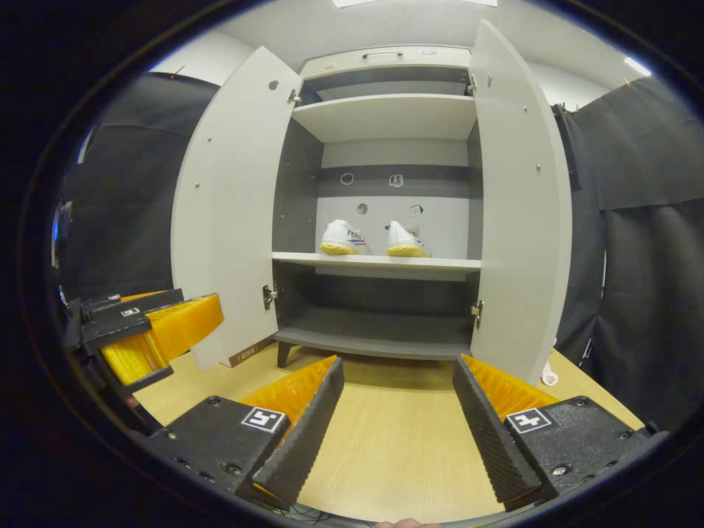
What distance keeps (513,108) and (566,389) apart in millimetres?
694

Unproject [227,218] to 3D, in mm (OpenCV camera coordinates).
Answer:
(-229, -93, 377)

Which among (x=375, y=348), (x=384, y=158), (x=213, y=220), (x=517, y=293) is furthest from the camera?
(x=384, y=158)

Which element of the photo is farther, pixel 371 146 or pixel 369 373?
pixel 371 146

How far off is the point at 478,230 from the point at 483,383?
50.7 centimetres

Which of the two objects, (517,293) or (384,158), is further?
(384,158)

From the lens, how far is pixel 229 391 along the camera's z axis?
39.3 centimetres

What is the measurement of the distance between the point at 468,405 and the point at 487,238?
33.9cm

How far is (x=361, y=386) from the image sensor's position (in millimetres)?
458

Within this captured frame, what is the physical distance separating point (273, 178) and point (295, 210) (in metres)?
0.148

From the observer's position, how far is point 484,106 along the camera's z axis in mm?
296

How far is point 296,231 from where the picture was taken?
2.093 ft

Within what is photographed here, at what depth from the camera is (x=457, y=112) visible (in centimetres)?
42.7

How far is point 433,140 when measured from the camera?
62.2 cm

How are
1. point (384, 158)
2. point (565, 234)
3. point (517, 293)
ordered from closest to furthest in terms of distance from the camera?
point (565, 234) → point (517, 293) → point (384, 158)

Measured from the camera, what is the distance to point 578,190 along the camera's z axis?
1.964ft

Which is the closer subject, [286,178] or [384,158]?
[286,178]

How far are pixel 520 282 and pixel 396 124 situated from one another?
1.939 ft

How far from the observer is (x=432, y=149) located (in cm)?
62.7

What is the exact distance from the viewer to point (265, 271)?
1.642ft

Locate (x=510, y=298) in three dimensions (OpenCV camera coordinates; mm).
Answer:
(192, 49, 236)

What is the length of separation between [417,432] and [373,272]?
49.4 cm

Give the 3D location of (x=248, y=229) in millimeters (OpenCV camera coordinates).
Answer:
(-212, -79, 438)
